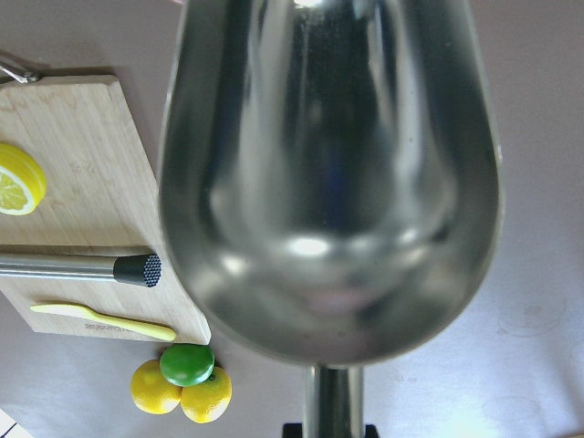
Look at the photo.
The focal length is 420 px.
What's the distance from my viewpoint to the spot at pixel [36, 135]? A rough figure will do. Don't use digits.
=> Three hundred thirty-four millimetres.
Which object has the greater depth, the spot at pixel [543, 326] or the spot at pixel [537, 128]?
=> The spot at pixel [543, 326].
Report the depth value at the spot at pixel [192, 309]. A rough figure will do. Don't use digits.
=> Four hundred sixty-two millimetres.
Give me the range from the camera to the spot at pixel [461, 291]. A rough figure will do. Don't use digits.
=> One hundred twenty-six millimetres.
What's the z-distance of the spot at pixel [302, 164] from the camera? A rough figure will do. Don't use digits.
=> One hundred eleven millimetres.
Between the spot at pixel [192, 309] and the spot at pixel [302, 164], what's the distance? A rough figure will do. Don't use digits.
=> Three hundred eighty-six millimetres.
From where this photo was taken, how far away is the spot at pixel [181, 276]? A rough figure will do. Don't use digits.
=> One hundred six millimetres.
